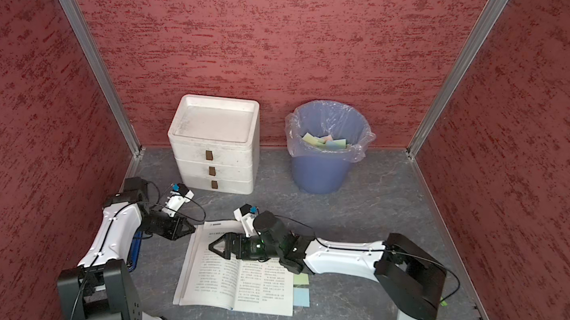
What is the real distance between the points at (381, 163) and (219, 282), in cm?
79.1
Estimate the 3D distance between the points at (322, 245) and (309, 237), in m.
0.057
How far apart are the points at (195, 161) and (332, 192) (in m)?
0.511
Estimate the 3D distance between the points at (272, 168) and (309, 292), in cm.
49.2
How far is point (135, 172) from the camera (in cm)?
117.0
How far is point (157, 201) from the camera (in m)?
0.758
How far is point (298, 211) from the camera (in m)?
1.042
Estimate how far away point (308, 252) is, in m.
0.630
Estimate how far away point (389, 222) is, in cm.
101.6
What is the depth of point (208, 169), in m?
0.997
